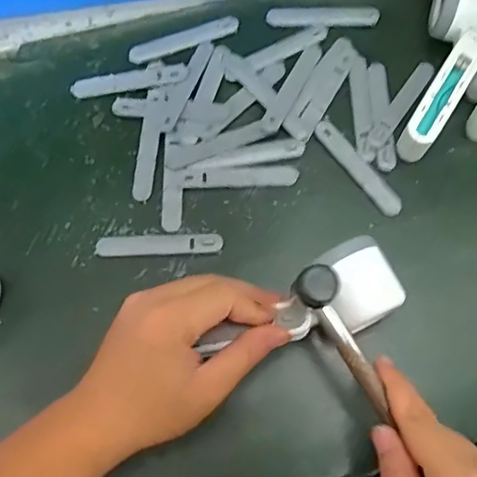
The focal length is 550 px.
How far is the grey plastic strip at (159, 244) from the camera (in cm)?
43.2
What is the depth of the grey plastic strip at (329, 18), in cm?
48.1
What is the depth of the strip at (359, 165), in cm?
44.4
